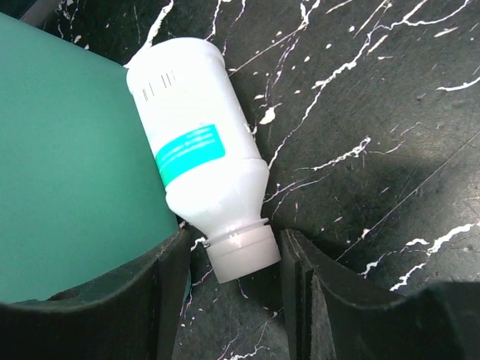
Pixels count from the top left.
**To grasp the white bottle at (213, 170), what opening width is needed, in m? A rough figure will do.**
about 0.04 metres

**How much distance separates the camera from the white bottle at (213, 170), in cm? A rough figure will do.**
about 12 centimetres

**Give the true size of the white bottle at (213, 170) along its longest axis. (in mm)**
about 98 millimetres

